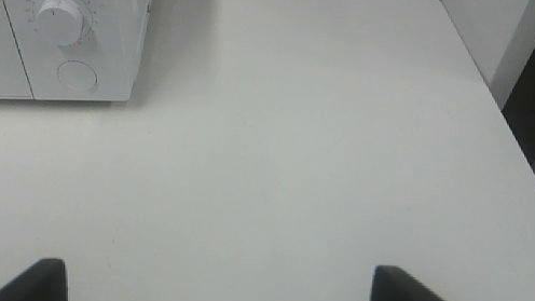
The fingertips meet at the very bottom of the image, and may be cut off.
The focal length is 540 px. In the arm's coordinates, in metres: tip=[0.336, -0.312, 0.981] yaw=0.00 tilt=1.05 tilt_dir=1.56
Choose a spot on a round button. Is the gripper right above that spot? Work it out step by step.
Round button: pixel (76, 76)
Where the gripper would land: below the image
Offset right in the image: about -0.123 m
Offset up in the image: about 0.325 m
Image right, in the arm's axes = (cos(yaw), sin(yaw)) = (cos(0.00), sin(0.00)) = (1.000, 0.000)
Image up, in the arm's axes = (-sin(yaw), cos(yaw)) = (0.000, 1.000)
Move = offset right * image right + offset up * image up = -0.123 * (1.000, 0.000) + 0.325 * (0.000, 1.000) = (-0.123, 0.325) m
New position = tip + move = (0.336, -0.312) + (-0.123, 0.325) = (0.213, 0.013) m
Distance to move = sqrt((-0.123)^2 + 0.325^2) = 0.347 m
Lined up (within 0.02 m)? 0.347 >= 0.02, so no
